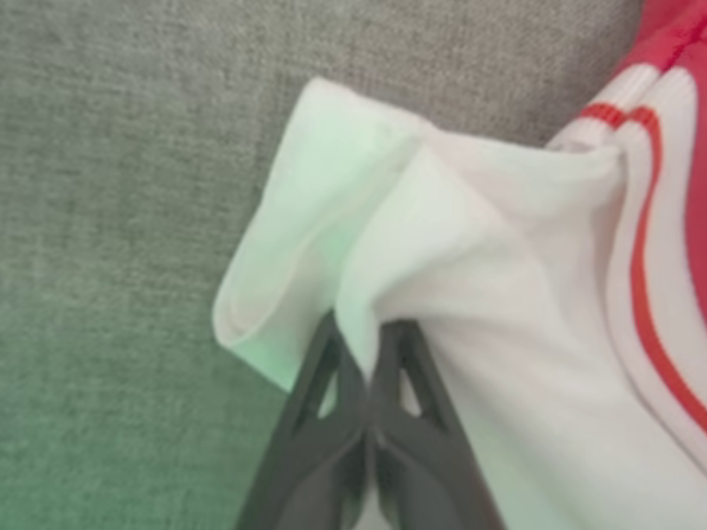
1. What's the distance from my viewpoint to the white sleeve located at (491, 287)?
Its depth is about 0.094 m.
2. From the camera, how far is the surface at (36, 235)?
Close to 0.093 m.
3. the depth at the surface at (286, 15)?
Close to 0.099 m.
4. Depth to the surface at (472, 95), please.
Roughly 0.106 m from the viewpoint.
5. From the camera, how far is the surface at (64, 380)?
Somewhere near 0.096 m.
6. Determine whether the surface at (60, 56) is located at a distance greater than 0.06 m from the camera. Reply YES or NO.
YES
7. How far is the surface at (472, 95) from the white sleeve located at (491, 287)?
I'd say 0.032 m.
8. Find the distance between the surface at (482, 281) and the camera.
Its depth is about 0.094 m.
